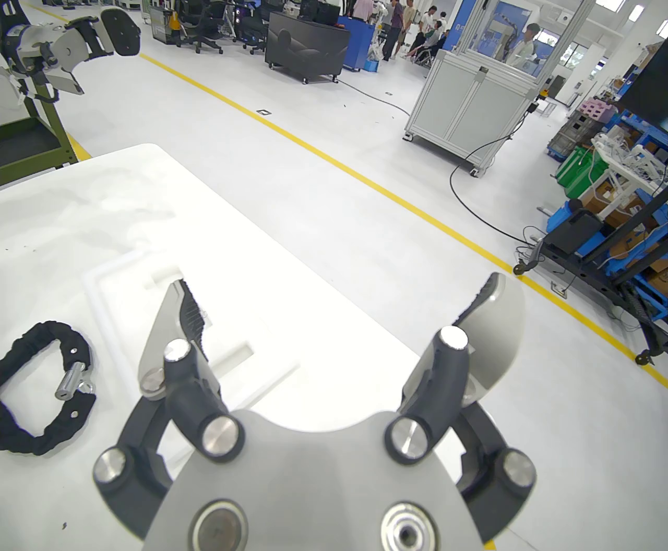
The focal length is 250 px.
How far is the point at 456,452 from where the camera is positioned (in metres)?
0.348

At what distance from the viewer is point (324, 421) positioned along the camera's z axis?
355 millimetres

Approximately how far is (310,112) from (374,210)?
5.169 feet

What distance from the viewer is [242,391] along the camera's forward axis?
32.3 cm

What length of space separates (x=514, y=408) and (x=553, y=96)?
7.118 metres

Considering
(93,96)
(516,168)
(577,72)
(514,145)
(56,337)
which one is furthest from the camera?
(577,72)

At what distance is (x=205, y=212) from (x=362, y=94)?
12.556 feet

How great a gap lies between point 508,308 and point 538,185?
4.015 metres

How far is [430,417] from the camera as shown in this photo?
0.211 feet

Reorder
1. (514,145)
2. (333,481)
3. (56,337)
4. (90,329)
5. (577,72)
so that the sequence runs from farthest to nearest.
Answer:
(577,72) > (514,145) > (90,329) > (56,337) > (333,481)

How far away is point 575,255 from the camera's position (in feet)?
5.511

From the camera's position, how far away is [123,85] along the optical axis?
7.055 ft

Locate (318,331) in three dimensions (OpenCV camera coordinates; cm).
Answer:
(-0.9, 11.1, 43.7)

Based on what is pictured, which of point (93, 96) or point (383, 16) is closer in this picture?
point (93, 96)

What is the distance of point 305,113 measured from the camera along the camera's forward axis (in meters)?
2.555

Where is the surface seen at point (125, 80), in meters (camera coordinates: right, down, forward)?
(-1.879, -1.792, 2.230)

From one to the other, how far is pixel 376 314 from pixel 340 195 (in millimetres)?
928

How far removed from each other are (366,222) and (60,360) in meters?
1.516

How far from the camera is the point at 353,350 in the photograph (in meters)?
0.427

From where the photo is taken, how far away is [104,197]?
1.675 ft

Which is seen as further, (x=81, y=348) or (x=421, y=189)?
(x=421, y=189)

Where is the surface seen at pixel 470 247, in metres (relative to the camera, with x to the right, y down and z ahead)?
(1.047, -0.144, 1.730)
